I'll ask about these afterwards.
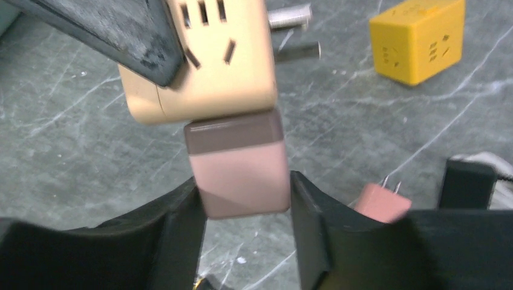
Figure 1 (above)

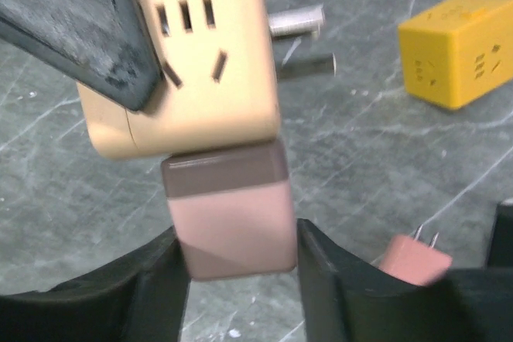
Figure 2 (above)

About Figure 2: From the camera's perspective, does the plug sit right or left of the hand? Right.
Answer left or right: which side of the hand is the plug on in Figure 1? Right.
